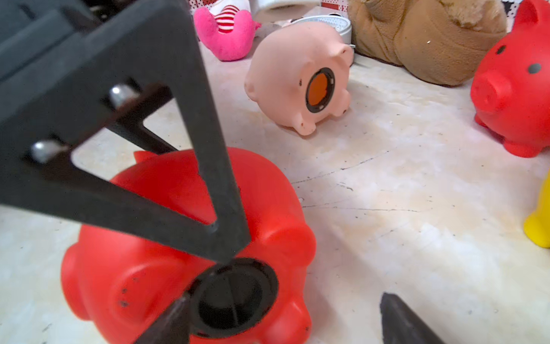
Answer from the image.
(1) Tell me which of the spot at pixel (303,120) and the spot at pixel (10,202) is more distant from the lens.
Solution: spot at pixel (303,120)
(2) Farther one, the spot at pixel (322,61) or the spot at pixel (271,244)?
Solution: spot at pixel (322,61)
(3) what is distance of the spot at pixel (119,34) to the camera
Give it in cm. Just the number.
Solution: 5.8
